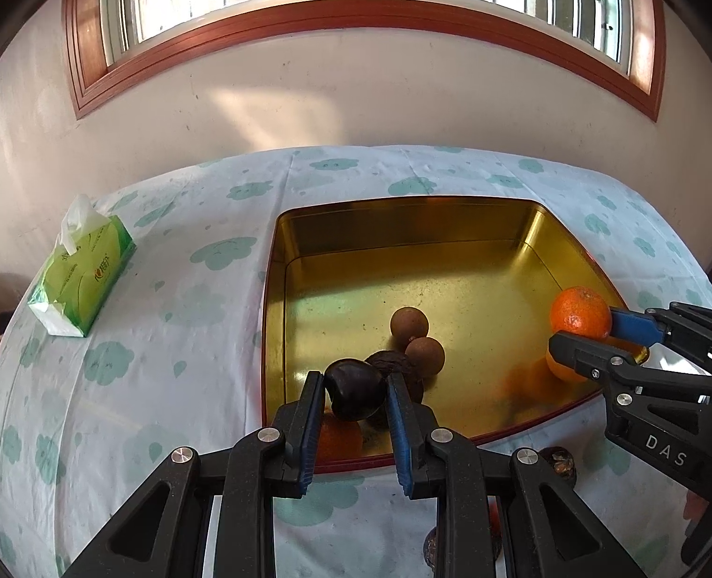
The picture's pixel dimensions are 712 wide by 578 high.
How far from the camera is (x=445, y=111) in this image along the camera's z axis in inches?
18.95

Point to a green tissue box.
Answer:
[85, 277]

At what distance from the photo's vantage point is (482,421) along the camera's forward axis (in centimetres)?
14.5

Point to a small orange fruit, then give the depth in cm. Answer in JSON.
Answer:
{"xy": [338, 440], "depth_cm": 12.0}

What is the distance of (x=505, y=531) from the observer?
0.047m

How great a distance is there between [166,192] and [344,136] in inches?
13.96

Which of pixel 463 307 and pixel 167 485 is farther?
pixel 463 307

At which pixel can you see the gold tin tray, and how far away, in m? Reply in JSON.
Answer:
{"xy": [422, 221], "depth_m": 0.232}

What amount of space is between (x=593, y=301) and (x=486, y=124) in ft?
1.750

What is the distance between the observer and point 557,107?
433mm

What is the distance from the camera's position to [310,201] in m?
0.313

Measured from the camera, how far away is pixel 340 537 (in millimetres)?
104

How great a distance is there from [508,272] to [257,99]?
538 millimetres

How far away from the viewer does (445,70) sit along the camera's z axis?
417 mm

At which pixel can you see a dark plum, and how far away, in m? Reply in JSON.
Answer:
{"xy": [354, 395], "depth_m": 0.107}

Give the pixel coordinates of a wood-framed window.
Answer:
(352, 16)

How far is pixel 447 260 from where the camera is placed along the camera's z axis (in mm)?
237

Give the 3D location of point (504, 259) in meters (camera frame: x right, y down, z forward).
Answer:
(0.136, -0.029, 0.239)

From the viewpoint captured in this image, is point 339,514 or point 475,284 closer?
point 339,514

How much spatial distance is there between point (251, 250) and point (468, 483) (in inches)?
9.96

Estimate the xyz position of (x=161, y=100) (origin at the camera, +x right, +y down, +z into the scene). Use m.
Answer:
(-0.412, -0.415, 0.413)

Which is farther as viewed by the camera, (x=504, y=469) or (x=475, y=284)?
(x=475, y=284)

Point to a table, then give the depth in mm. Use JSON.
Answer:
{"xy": [174, 316], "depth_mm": 205}
